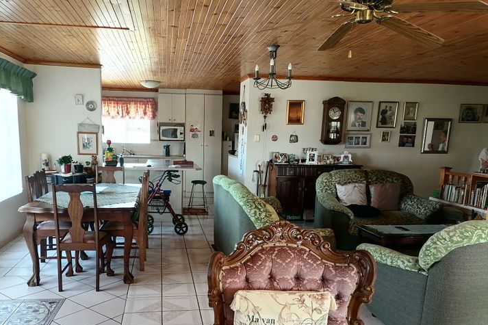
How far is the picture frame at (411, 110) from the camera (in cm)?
794.5
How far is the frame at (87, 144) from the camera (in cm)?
646.4
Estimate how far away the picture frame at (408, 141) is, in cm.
804.5
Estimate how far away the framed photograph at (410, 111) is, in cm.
794.5
